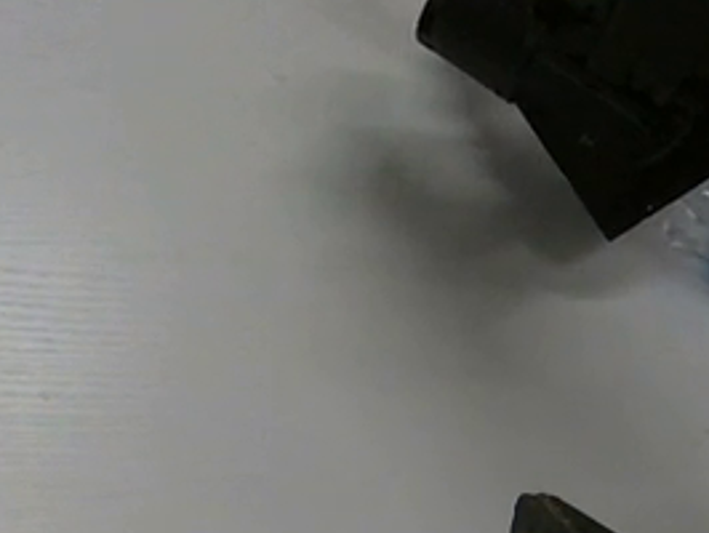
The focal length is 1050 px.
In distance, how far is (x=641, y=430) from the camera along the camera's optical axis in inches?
23.24

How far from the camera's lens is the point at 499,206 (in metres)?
0.602

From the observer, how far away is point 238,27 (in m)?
0.560

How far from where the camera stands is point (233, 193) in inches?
20.44

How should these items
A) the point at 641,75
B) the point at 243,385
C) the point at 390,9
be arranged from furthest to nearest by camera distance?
the point at 390,9
the point at 243,385
the point at 641,75

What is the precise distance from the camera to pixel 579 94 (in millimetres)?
451

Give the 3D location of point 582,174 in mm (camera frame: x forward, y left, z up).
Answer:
(555, -115, 45)

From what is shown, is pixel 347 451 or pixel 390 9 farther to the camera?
pixel 390 9

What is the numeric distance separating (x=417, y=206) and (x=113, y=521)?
0.242 m

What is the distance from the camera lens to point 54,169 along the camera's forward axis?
477 millimetres

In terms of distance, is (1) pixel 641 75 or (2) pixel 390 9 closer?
(1) pixel 641 75

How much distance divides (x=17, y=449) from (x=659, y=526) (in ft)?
1.138

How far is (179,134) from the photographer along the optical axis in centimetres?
51.7

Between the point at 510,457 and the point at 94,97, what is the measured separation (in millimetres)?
273

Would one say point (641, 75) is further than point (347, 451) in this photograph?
No

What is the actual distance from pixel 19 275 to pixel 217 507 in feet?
0.438

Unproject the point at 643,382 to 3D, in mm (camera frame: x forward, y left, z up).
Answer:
(605, -162, -67)

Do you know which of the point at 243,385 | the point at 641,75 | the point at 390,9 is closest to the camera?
the point at 641,75

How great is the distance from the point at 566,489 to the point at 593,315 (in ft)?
0.351

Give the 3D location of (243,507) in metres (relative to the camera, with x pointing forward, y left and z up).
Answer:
(0.457, 0.049, -0.107)

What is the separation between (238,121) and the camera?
21.15 inches

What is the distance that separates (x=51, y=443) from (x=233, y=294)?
0.381 ft

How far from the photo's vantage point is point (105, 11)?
1.718 ft
